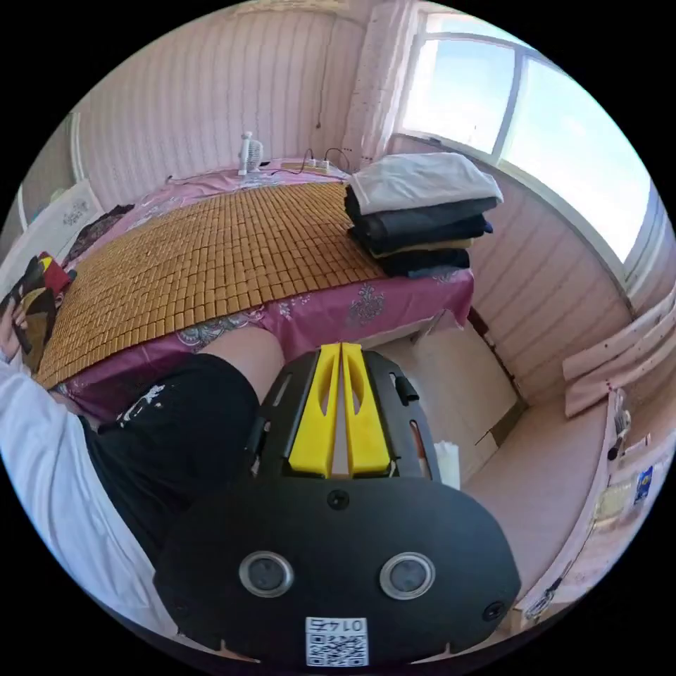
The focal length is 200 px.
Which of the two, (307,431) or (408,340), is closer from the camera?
(307,431)

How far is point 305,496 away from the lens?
0.045 meters

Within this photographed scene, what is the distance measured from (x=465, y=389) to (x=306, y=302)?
0.941m

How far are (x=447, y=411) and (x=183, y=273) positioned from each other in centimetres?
110.5

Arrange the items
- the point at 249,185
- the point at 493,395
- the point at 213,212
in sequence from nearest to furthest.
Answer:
the point at 213,212 → the point at 249,185 → the point at 493,395

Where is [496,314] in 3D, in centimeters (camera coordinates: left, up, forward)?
(-92.6, 18.3, 94.6)

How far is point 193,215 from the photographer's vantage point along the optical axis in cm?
52.5

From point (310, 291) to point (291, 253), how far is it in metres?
0.133

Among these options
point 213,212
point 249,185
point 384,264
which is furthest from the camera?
point 249,185

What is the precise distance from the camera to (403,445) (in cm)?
6.2

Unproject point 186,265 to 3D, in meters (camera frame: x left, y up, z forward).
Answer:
(0.374, 0.195, 0.374)

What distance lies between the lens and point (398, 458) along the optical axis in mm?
59

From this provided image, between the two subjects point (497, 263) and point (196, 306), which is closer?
point (196, 306)

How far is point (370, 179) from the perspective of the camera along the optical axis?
30.2cm

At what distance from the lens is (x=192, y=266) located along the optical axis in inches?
14.71

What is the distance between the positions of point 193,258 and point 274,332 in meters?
0.307

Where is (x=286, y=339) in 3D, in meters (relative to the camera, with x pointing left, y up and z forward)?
(0.115, 0.012, 0.417)

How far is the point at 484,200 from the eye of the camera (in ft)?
0.893

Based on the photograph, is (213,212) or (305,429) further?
(213,212)

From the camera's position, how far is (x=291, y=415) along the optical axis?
0.239ft

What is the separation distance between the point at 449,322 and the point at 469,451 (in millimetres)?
615

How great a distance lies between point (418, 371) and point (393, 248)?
27.64 inches

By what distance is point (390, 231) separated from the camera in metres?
0.308
